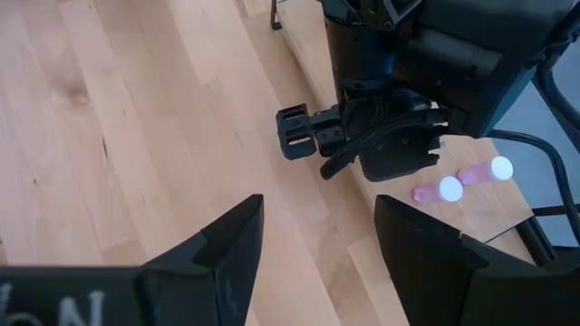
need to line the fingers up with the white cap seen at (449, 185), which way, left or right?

right

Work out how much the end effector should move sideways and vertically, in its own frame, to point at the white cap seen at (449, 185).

15.8 centimetres right / 7.9 centimetres down

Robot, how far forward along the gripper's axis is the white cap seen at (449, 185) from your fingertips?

18.2 centimetres

